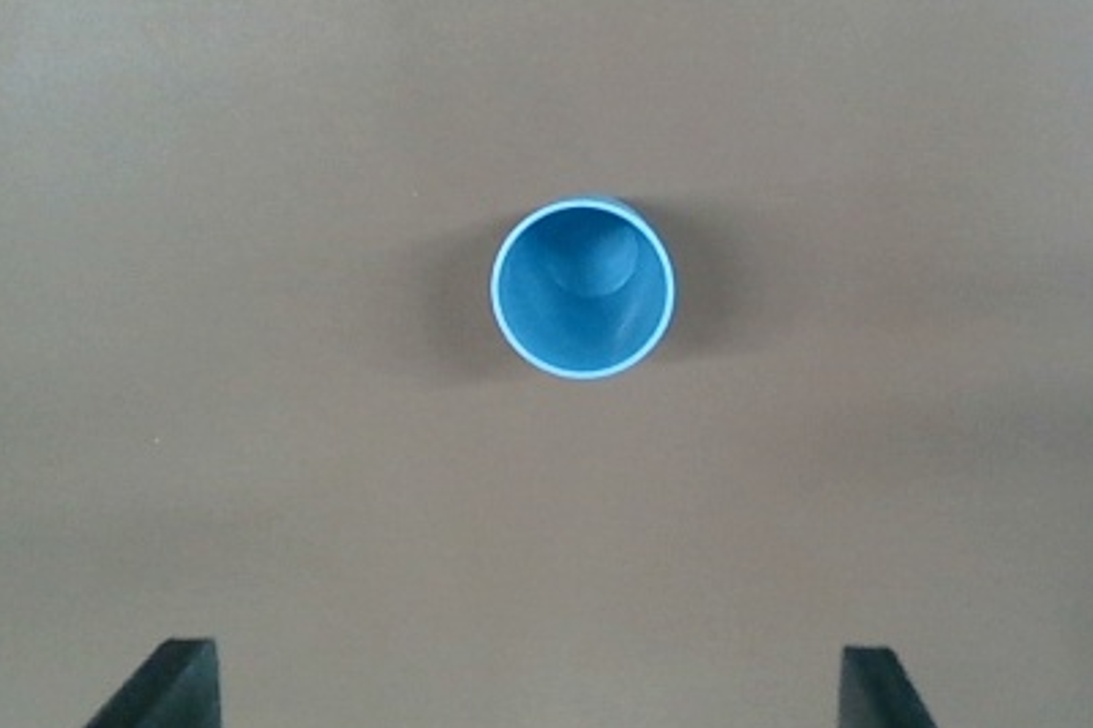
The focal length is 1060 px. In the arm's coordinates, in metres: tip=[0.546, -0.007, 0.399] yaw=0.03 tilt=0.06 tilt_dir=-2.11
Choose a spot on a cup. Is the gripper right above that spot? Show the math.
Cup: pixel (581, 271)
Spot straight below the gripper: (605, 276)
Offset right in the picture ~ -0.012 m
Offset up in the picture ~ 0.002 m
Picture right, in the arm's axes = (cos(yaw), sin(yaw)) = (cos(0.03), sin(0.03)) = (1.000, 0.030)
Picture up, in the arm's axes = (-sin(yaw), cos(yaw)) = (-0.030, 1.000)
Move = offset right * picture right + offset up * picture up = -0.012 * (1.000, 0.030) + 0.002 * (-0.030, 1.000) = (-0.012, 0.002) m
New position = tip + move = (0.546, -0.007) + (-0.012, 0.002) = (0.534, -0.005) m
Distance to move = sqrt((-0.012)**2 + 0.002**2) = 0.012 m
Lined up (within 0.02 m)? 0.012 < 0.02, so yes
